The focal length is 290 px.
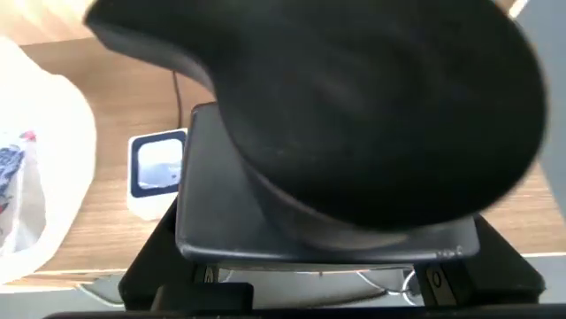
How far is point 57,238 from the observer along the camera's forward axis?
42.2 cm

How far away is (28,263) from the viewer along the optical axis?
16.29 inches

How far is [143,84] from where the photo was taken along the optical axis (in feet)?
1.740

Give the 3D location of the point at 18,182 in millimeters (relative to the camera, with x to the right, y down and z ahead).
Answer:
(-419, 37, 456)

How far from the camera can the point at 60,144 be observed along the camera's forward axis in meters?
0.471

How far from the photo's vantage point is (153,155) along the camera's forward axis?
1.491ft

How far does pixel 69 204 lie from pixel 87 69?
0.276 m

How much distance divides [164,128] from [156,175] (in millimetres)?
88

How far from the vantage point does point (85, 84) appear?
0.545 metres

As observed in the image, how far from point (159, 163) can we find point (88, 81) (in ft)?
0.838

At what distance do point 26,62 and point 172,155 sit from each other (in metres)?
0.289

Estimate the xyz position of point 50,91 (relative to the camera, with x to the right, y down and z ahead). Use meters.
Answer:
(-0.389, -0.113, 0.483)

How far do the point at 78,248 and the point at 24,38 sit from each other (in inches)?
17.82

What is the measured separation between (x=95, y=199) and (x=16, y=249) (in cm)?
12.4

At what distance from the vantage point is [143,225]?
0.429 meters

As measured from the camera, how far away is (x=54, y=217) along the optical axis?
438mm

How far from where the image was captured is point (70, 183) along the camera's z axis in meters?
0.455

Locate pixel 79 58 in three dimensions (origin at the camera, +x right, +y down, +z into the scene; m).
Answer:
(-0.403, -0.199, 0.572)
